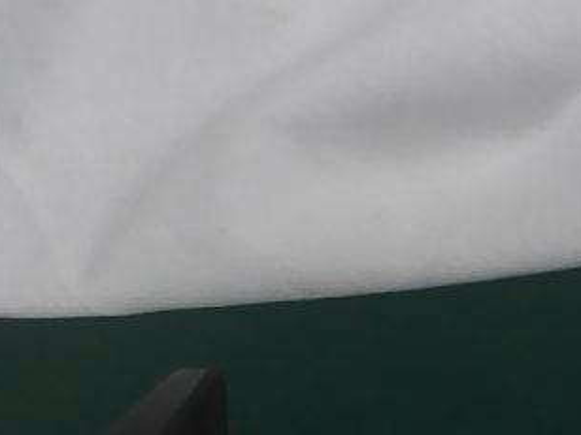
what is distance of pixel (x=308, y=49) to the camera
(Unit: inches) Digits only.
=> 7.5
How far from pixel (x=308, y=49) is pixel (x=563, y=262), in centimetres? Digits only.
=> 6.8
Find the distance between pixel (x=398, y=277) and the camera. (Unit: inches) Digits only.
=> 7.8
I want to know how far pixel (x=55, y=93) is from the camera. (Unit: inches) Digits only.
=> 8.6
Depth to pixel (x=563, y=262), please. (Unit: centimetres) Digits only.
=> 18.3
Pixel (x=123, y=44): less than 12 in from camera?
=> Yes.
